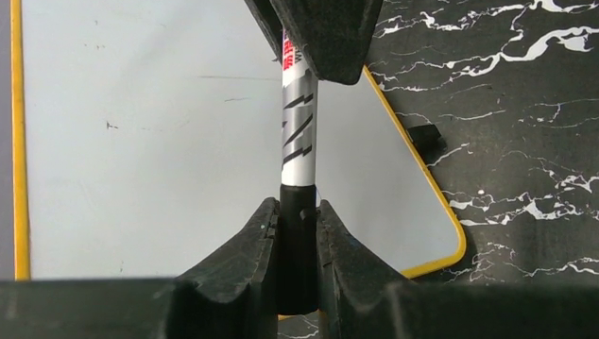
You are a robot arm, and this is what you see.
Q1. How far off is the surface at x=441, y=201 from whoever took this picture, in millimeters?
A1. 317

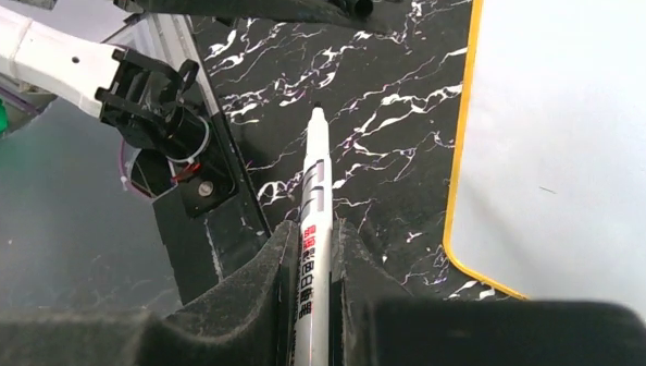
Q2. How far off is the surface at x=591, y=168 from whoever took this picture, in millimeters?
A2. 287

